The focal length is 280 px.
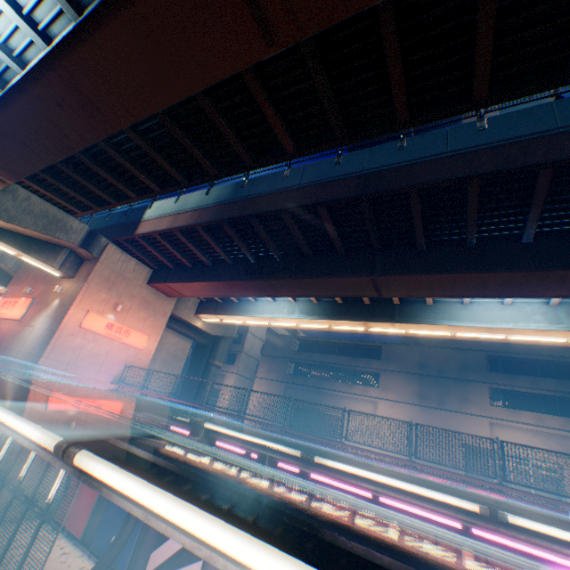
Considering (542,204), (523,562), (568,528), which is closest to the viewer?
(568,528)

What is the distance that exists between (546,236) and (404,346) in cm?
2277

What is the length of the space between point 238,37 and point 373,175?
22.0 feet

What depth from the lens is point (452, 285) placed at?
38.8 feet

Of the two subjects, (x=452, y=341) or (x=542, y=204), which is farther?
(x=452, y=341)

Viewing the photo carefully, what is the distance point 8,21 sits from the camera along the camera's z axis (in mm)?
8031

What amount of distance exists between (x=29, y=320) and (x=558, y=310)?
29.7m

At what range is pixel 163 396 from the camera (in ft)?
51.7

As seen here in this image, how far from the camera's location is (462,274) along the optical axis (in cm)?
1102

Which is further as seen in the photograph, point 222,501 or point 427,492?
point 427,492

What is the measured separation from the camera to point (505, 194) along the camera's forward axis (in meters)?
9.42

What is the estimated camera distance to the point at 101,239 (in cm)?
1834

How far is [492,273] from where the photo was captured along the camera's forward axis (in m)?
10.6

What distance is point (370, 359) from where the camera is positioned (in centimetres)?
3209

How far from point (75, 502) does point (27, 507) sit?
503cm

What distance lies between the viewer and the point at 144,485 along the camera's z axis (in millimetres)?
1319

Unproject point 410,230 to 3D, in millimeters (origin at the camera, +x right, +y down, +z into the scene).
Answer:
(5241, -2294, 11938)

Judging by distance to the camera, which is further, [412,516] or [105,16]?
[412,516]

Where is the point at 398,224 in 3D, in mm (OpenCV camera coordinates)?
(4725, -2502, 11859)

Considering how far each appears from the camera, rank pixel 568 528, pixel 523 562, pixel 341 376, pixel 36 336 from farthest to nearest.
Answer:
pixel 341 376, pixel 36 336, pixel 523 562, pixel 568 528

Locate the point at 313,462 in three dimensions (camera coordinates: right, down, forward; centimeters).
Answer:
(45, 285, 457)

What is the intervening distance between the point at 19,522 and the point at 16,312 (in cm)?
1403

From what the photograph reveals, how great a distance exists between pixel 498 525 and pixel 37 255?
2197cm
